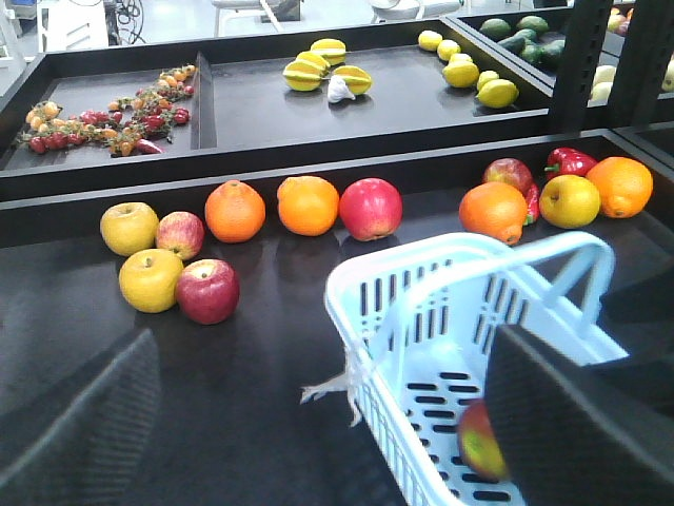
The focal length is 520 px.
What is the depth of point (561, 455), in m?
0.090
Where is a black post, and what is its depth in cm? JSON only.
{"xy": [588, 21], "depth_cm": 82.4}
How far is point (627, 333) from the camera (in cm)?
62.6
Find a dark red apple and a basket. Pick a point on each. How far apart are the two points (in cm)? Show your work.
Dark red apple: pixel (511, 171), depth ~ 82.3 cm
Basket: pixel (429, 368), depth ~ 59.1 cm
Difference across the image ~ 30.3 cm
Depth difference = 82.3 - 59.1 = 23.2 cm
Straight-line distance = sqrt(difference across the image**2 + depth difference**2) = sqrt(30.3**2 + 23.2**2) = 38.2 cm
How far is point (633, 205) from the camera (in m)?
0.775
